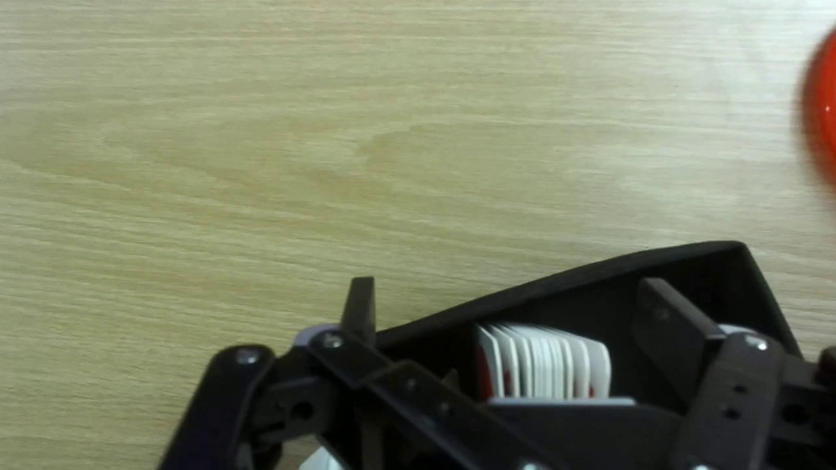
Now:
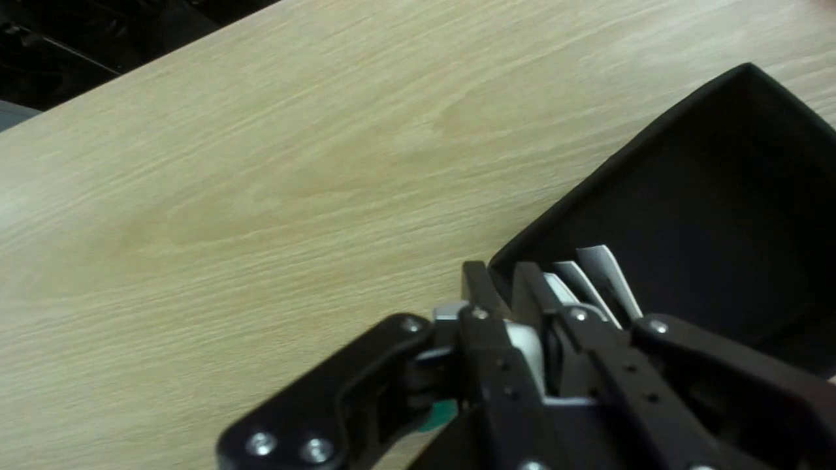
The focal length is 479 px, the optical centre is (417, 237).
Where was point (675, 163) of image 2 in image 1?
[609, 313]
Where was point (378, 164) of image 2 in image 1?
[274, 165]
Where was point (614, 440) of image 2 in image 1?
on the gripper
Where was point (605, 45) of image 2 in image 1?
[587, 144]
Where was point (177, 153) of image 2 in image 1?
[32, 41]
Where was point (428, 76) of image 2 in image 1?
[377, 87]
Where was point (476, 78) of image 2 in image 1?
[430, 115]
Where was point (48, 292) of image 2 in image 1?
out of view
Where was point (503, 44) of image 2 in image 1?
[477, 90]
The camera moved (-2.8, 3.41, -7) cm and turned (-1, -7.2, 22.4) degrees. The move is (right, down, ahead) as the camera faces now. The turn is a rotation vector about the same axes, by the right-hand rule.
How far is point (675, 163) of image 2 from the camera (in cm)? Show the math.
Same point in image 1: (609, 313)
Lens distortion: small
Corrected for the turn = (609, 313) rotated by (1, 7.2, -22.4) degrees = (695, 213)
Parallax in y = 213 - 163 = 50 px
Pixels from centre = 213 - 237 = -24 px
Depth = (focal length * move down - pixels from centre * move ahead) / parallax = (479 * 3.41 - (-24) * (-7)) / 50 = (1633.39 - 168) / 50 = 1465.39 / 50 = 29.3 cm
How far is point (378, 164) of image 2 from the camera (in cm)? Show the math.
Same point in image 1: (274, 165)
Lens distortion: small
Corrected for the turn = (274, 165) rotated by (1, 7.2, -22.4) degrees = (318, 206)
Parallax in x = 318 - 378 = -60 px
Pixels from centre = 318 - 417 = -99 px
Depth = (focal length * move right - pixels from centre * move ahead) / parallax = (479 * (-2.8) - (-99) * (-7)) / (-60) = (-1341.2 - 693) / (-60) = -2034.2 / (-60) = 33.9 cm
